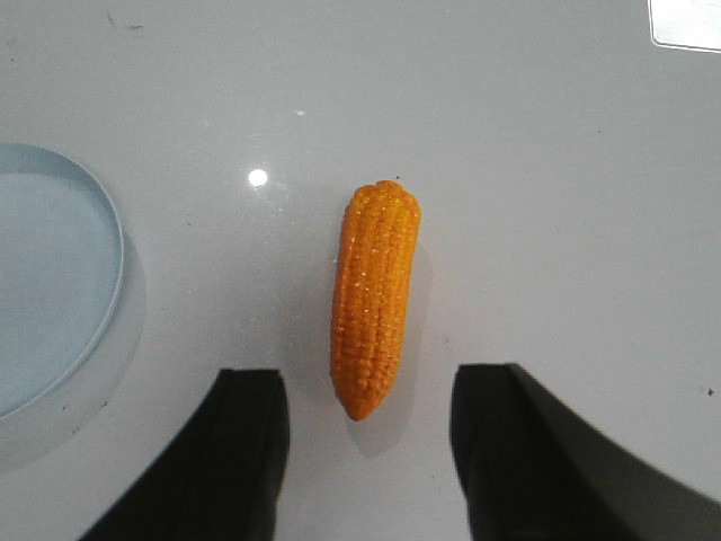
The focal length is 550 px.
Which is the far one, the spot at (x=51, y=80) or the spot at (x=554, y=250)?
the spot at (x=51, y=80)
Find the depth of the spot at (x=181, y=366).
326 millimeters
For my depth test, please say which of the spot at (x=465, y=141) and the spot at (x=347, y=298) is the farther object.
the spot at (x=465, y=141)
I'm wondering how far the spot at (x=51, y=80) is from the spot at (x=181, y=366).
242 millimeters
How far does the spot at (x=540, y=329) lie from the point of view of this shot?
333 millimeters
